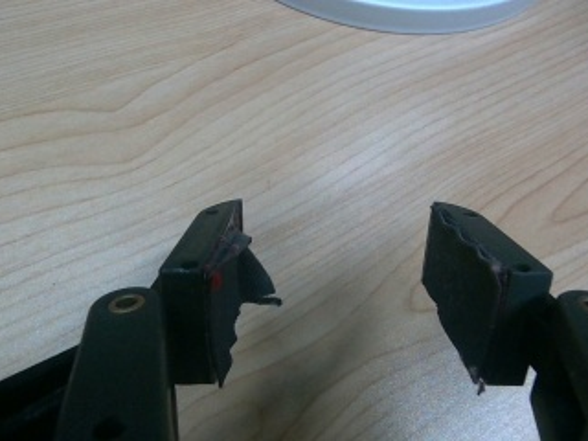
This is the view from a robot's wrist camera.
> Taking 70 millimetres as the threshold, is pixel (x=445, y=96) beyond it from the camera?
Yes.
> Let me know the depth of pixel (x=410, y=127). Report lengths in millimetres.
161 millimetres.
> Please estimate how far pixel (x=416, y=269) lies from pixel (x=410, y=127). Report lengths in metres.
0.061 metres.
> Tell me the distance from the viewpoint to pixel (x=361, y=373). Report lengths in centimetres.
11.7 centimetres.
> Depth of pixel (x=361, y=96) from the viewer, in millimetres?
167 millimetres.
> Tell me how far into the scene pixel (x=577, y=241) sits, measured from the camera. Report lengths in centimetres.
14.3 centimetres.
